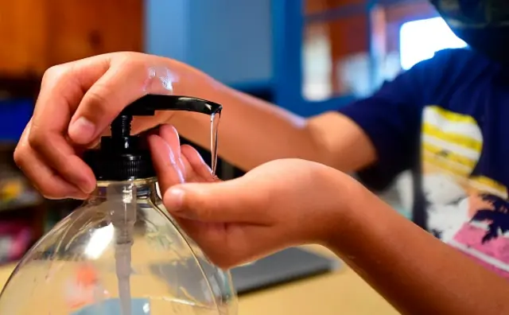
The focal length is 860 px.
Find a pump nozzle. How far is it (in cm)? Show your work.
Location: (133, 147)
Edge pixels: (95, 173), (195, 98)
Span in pixels = √((195 - 95)² + (173 - 98)²) = 125 px
True span ≈ 6.2 cm
Distance = focal length · true span / span in pixels = 860 · 6.2 / 125 = 42.7 cm
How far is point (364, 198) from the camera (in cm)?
44.3
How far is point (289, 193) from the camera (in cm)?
41.8
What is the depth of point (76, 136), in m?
0.447
